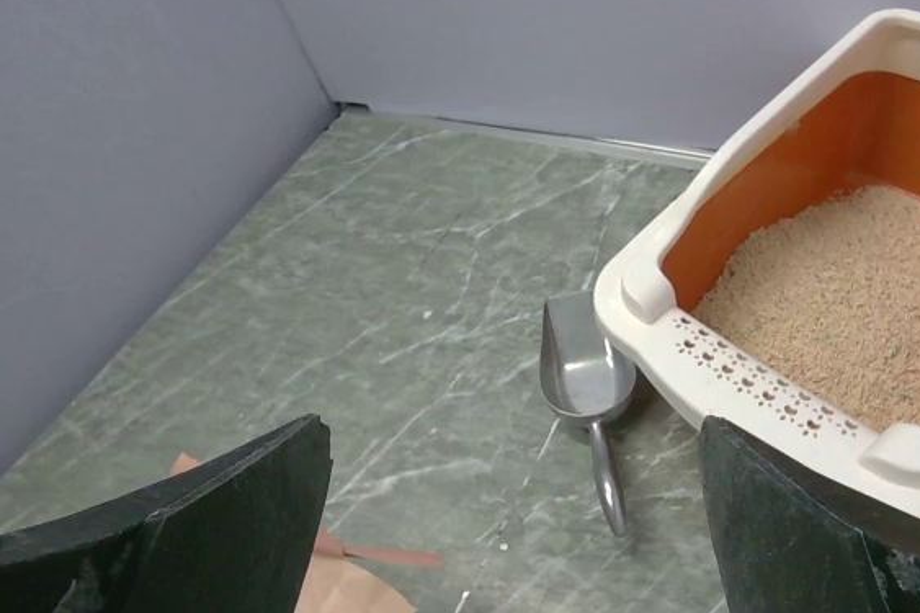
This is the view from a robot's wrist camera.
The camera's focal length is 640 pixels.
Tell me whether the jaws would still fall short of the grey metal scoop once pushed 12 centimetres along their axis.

yes

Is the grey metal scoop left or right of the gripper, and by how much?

4.8 centimetres right

